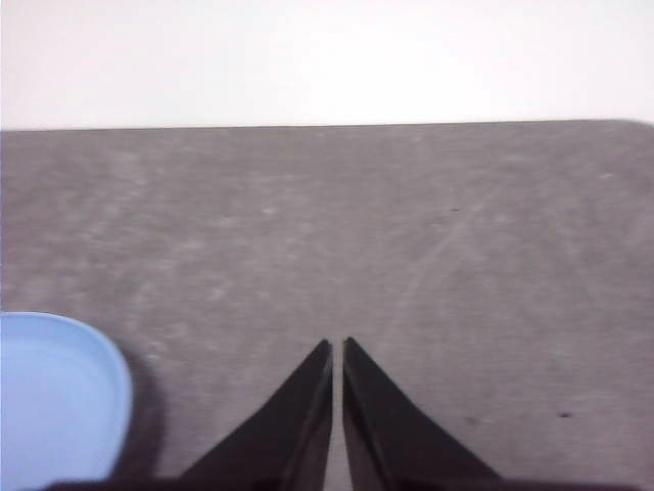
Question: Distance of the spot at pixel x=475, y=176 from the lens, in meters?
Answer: ~0.525 m

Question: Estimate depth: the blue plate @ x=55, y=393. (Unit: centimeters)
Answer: ~26.6 cm

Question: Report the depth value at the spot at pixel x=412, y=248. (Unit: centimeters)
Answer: ~40.0 cm

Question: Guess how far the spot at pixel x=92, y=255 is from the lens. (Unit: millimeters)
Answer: ~394 mm

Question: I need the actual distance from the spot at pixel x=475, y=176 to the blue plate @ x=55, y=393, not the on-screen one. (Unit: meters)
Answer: ~0.443 m

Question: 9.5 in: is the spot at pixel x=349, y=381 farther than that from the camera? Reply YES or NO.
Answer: NO

